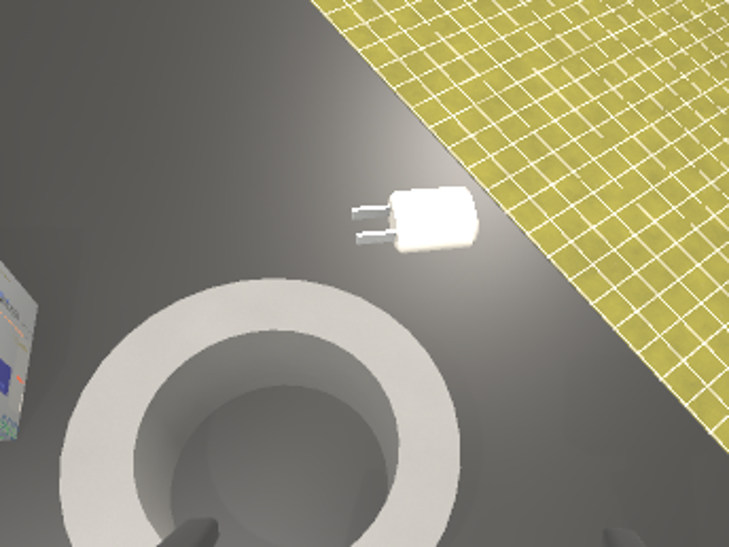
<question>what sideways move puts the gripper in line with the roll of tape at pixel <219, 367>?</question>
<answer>7.3 cm left</answer>
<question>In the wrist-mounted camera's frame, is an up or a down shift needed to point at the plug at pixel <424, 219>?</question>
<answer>up</answer>
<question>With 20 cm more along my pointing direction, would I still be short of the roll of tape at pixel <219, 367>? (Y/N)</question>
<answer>N</answer>
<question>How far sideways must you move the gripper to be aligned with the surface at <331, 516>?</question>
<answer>3.8 cm left</answer>
